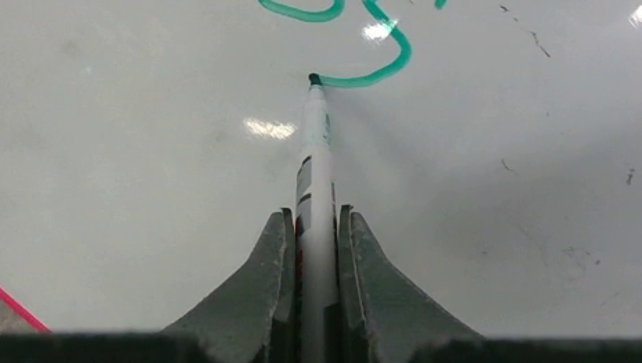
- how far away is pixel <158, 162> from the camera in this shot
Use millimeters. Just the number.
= 220
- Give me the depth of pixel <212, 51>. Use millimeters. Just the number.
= 189
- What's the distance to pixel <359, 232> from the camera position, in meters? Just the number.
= 0.119
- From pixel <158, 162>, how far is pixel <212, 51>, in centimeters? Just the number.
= 5.2
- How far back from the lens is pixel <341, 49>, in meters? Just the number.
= 0.176
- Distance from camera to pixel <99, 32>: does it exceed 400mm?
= No
